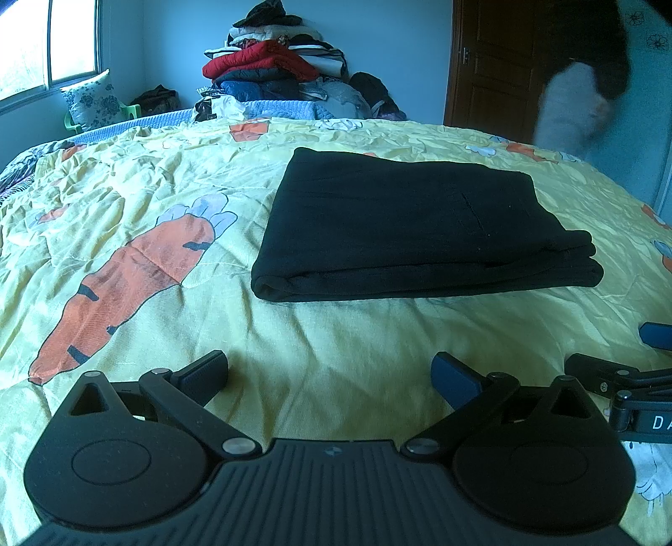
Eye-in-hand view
The camera is separated from the spot at pixel (437,346) by 0.154 m.
The camera is separated from the spot at pixel (346,82) by 1.923 m.
The camera is separated from the bed at (336,336) by 0.159 m.
The camera is separated from the spot at pixel (133,333) by 0.151 m.
